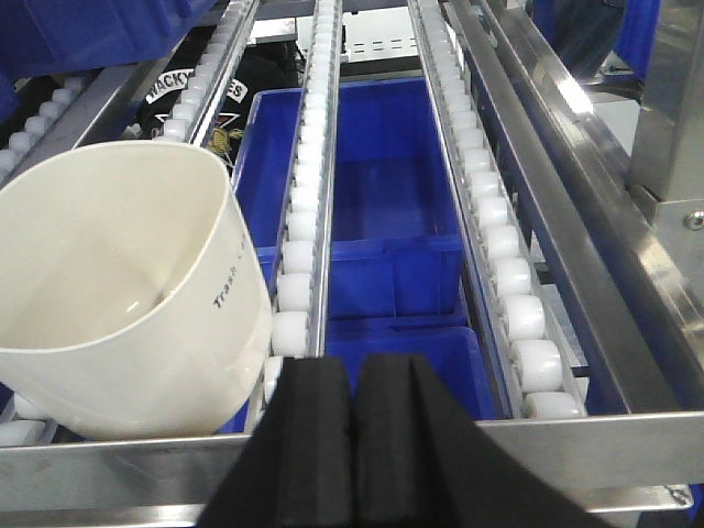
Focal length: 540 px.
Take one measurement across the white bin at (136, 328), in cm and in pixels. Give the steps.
True span ≈ 15.4 cm
Endpoints: (136, 141), (136, 438)
Span in pixels = 438 - 141 = 297 px
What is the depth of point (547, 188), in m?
0.451
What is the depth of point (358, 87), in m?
0.991
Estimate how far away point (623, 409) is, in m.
0.297
